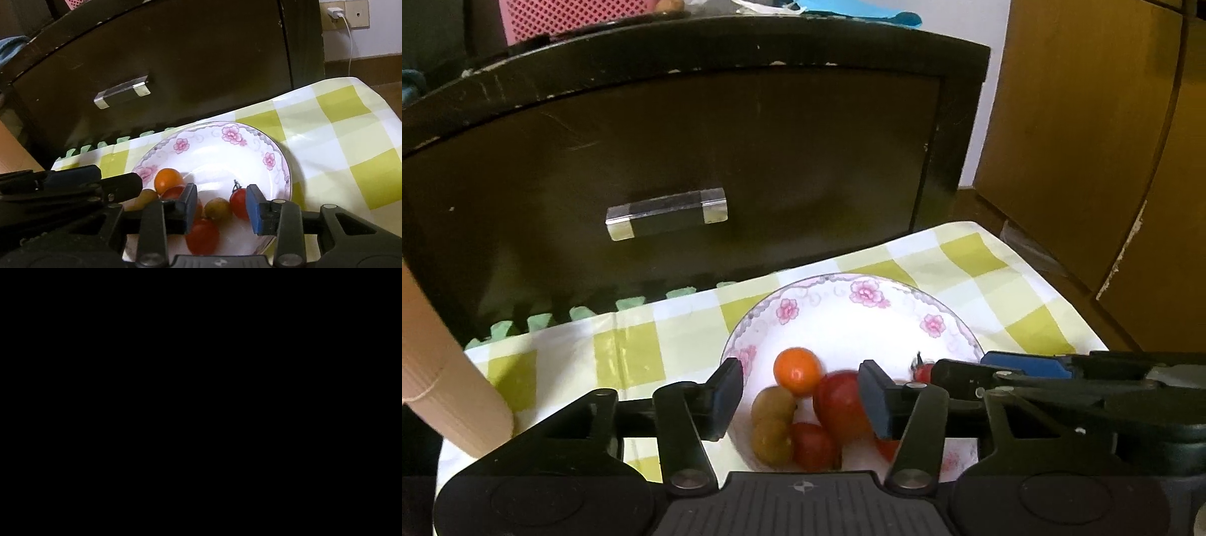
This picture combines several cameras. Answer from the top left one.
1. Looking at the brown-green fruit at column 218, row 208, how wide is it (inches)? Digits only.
1.0
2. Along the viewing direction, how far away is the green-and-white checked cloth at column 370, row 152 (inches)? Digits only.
8.4
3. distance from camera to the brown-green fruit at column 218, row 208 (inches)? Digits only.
8.1
